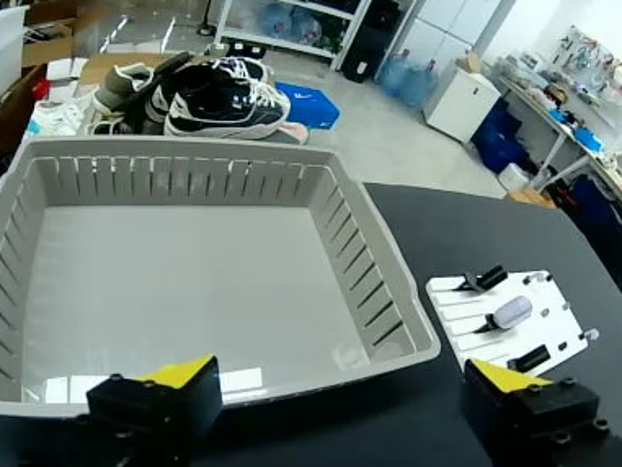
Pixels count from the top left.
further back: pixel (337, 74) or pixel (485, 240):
pixel (337, 74)
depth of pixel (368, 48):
2.89 m
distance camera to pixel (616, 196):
1.96 m
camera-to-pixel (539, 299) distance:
0.44 m
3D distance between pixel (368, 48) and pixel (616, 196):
2.60 m
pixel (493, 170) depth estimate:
2.72 m
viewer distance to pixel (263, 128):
0.68 m
